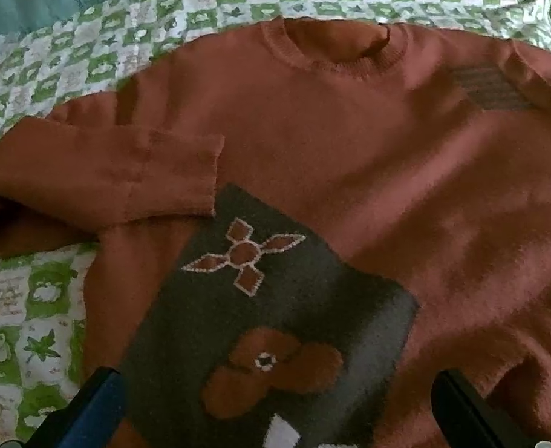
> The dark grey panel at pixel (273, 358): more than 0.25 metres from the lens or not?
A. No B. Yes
A
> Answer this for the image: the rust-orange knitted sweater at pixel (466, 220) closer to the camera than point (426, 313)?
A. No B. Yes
A
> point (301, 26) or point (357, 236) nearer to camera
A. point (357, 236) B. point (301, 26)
A
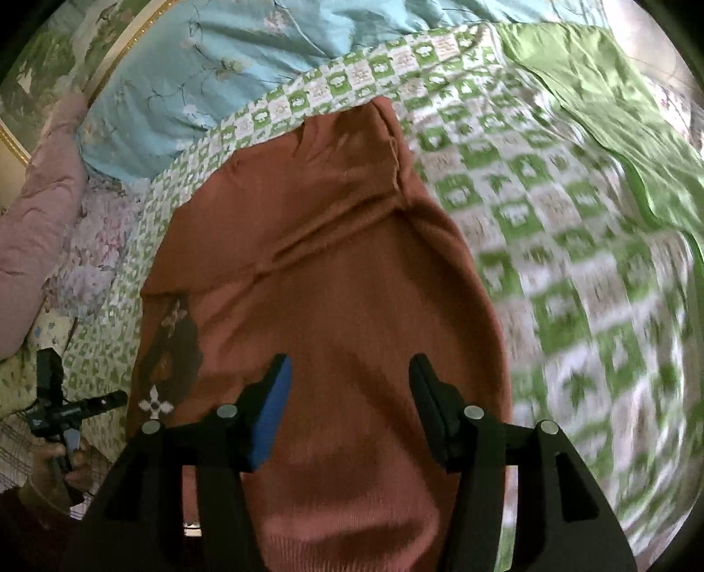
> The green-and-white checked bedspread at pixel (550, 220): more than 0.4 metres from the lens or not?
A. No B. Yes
A
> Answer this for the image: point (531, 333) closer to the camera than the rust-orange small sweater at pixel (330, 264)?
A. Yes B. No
A
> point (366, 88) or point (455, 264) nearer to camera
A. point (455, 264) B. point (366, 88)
A
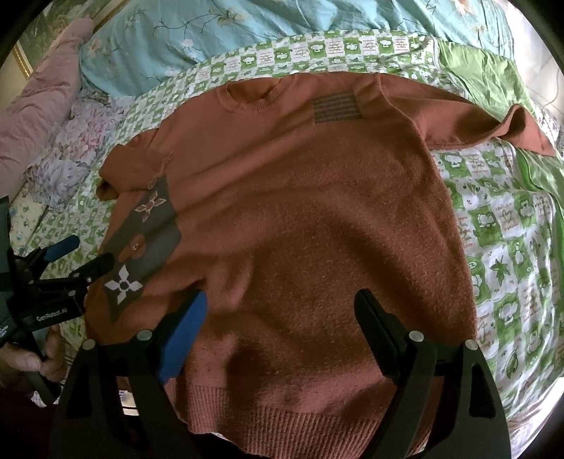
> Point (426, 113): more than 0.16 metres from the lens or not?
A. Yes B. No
A
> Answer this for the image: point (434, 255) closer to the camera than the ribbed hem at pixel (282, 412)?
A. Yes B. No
B
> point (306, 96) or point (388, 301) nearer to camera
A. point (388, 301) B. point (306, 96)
A
